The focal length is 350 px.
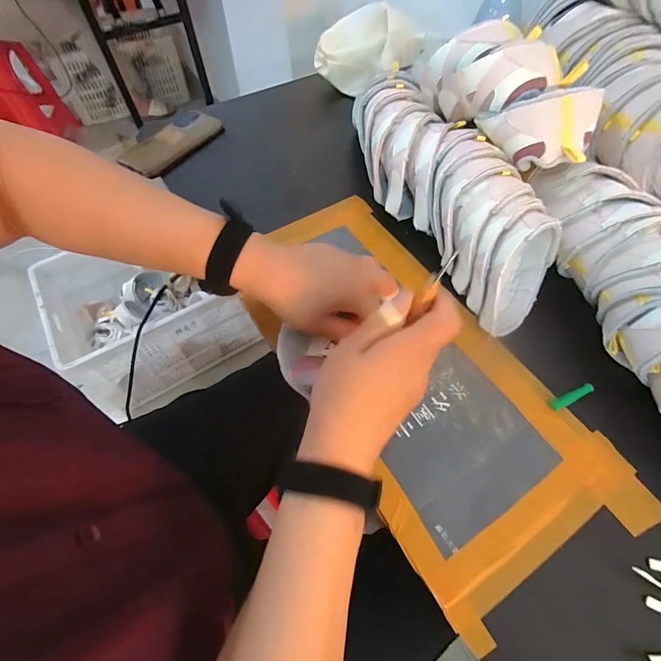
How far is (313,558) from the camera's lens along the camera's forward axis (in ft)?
0.663

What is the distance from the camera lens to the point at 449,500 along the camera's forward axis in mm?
300

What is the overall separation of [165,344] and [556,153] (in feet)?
3.136

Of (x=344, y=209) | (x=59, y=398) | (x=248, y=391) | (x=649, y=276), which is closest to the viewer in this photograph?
(x=59, y=398)

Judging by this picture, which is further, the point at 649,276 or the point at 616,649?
the point at 649,276

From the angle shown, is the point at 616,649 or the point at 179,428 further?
the point at 179,428

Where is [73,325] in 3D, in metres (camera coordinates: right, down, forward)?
(-0.830, -0.015, 1.147)

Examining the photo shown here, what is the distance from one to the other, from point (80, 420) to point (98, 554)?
0.300 ft

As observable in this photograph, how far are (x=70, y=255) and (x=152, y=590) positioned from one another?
3.889 feet

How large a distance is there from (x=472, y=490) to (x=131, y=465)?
273mm

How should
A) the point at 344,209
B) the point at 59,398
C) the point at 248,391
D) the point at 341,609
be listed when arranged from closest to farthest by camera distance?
1. the point at 341,609
2. the point at 59,398
3. the point at 344,209
4. the point at 248,391

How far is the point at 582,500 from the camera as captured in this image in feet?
0.981

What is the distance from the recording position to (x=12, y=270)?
4.712 ft

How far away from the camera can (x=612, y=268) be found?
1.147 ft

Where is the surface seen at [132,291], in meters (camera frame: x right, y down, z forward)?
(-0.602, -0.118, 1.081)

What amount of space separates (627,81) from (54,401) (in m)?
0.591

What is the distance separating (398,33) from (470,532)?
72.8cm

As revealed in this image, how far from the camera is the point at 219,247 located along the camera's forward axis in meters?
0.308

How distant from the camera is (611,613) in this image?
26.9 centimetres

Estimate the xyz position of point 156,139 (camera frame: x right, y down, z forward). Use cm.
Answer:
(-27.9, -30.7, 56.9)

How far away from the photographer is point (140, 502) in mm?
240

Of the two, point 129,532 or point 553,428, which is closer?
point 129,532

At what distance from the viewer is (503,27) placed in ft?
1.239
